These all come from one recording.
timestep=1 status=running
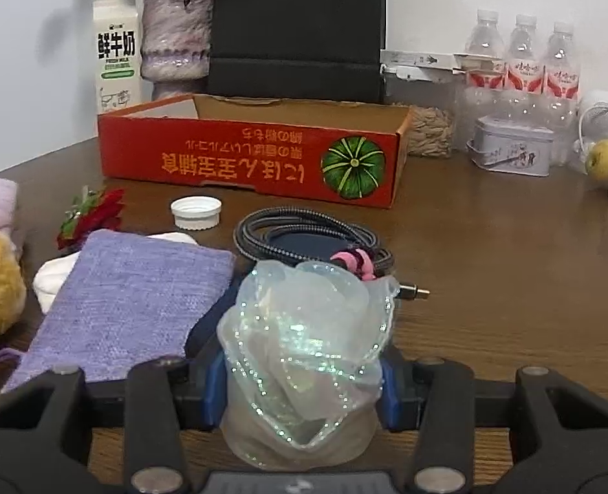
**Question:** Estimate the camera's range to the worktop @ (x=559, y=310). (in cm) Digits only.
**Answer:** 27.7

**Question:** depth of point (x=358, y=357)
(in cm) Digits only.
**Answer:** 10.9

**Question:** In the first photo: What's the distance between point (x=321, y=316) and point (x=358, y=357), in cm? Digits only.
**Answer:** 1.4

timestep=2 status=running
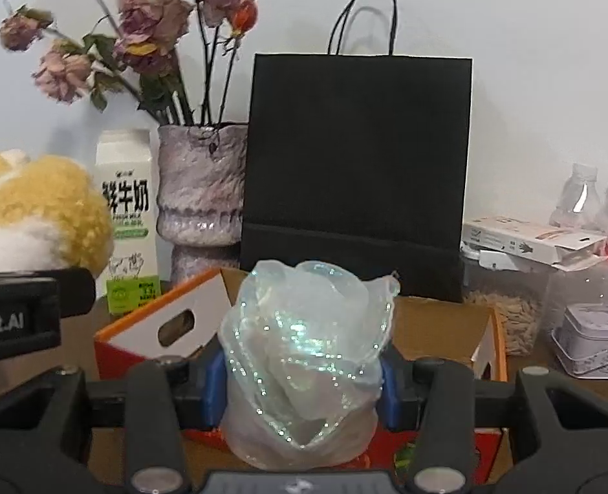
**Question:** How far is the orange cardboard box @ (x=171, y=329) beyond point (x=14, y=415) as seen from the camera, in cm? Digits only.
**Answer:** 40.1

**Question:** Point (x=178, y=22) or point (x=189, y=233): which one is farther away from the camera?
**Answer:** point (x=189, y=233)

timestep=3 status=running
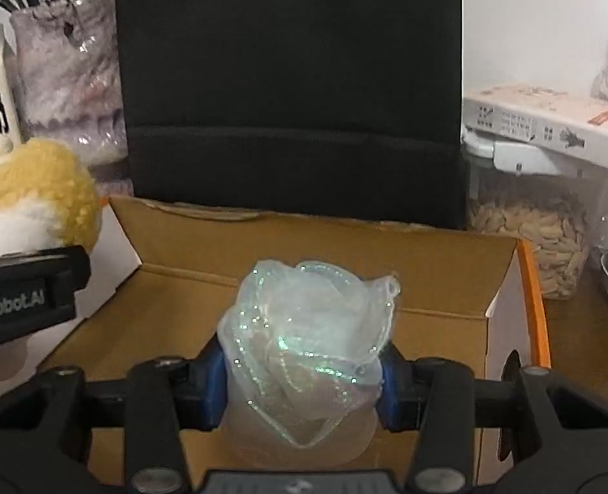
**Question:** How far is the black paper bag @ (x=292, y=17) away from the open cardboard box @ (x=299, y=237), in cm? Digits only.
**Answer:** 14.9

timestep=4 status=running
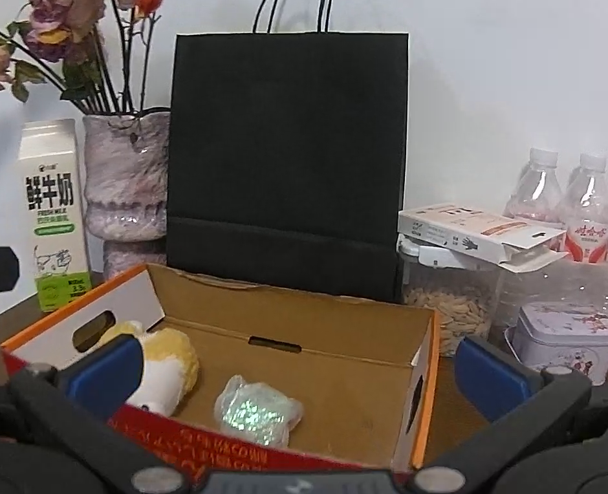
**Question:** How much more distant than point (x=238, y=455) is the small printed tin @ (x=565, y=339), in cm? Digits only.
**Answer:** 14.2

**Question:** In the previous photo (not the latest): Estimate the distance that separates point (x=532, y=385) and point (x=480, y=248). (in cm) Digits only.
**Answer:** 22.7

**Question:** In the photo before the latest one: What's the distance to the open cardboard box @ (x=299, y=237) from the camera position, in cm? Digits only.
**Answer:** 33.6

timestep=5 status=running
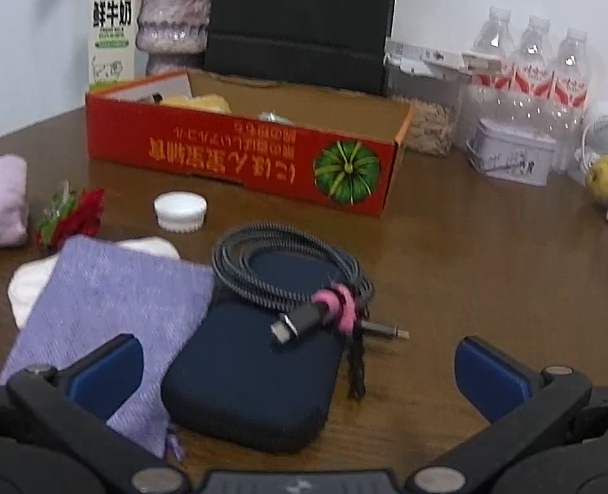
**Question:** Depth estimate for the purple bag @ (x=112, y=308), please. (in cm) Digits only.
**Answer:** 24.3

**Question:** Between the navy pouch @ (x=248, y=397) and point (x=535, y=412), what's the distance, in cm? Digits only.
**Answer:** 13.7

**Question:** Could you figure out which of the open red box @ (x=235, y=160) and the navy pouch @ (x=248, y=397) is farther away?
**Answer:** open red box

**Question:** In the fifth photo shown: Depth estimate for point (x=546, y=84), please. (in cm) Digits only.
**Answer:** 59.9

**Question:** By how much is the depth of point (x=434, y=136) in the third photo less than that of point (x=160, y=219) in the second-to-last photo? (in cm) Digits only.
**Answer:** 25.1

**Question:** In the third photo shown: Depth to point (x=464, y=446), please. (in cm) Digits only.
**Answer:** 6.5

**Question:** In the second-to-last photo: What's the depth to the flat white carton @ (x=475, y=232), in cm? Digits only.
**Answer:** 42.4

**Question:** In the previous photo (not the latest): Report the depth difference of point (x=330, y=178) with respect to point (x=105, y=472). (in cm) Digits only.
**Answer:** 39.9

